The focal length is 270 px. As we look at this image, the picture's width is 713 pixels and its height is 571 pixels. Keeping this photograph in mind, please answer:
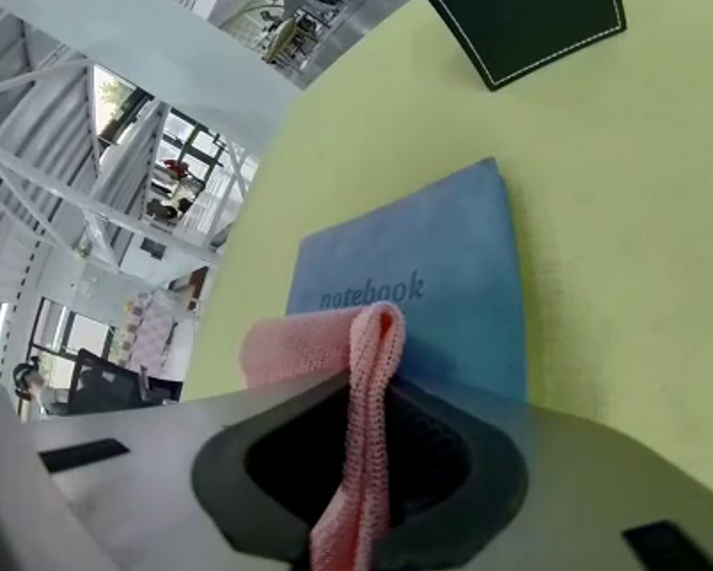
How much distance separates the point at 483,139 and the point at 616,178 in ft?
0.223

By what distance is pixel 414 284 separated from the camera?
0.113 meters

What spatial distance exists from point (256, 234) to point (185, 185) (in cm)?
601.7

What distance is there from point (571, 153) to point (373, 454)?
0.463ft

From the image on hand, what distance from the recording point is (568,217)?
0.080m

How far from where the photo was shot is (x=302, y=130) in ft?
1.112

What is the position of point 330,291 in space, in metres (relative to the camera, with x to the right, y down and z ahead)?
(-0.015, 0.004, 0.154)

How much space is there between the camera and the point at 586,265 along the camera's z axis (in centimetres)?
7.3

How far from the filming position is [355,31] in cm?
170.9

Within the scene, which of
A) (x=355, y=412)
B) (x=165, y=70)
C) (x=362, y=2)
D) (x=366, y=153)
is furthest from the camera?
(x=362, y=2)

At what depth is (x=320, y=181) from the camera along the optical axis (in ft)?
0.783

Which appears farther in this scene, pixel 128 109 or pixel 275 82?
pixel 128 109

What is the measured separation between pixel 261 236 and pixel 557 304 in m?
0.297

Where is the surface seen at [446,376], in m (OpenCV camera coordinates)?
(0.031, 0.033, 0.092)

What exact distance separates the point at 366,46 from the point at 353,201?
0.275m

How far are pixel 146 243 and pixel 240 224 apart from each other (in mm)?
5574

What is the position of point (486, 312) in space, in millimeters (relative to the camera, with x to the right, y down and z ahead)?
(44, 10, 86)

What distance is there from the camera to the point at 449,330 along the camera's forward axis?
0.096 meters

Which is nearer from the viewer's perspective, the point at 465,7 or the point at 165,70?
the point at 465,7

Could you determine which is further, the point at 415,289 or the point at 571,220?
the point at 415,289

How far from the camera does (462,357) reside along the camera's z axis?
9.0 centimetres

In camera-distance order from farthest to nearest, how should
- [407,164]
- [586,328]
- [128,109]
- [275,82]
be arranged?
[128,109]
[275,82]
[407,164]
[586,328]

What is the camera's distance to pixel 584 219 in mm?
75
